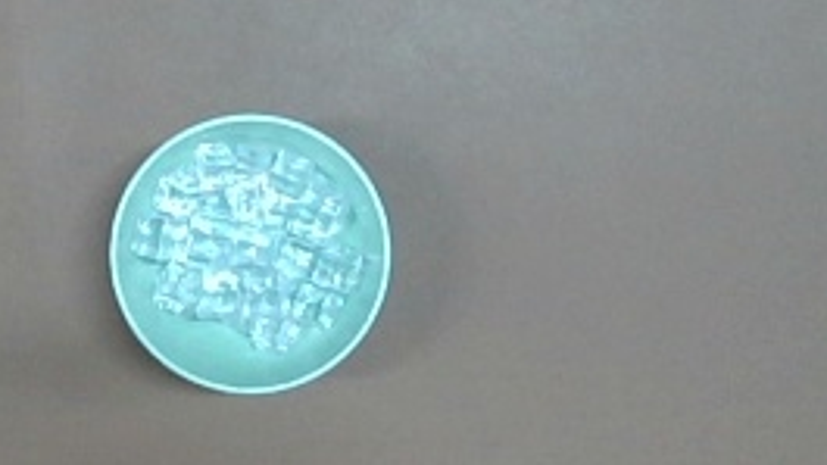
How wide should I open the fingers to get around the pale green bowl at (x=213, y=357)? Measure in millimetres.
134 millimetres.
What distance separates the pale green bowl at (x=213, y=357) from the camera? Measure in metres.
0.603 metres.
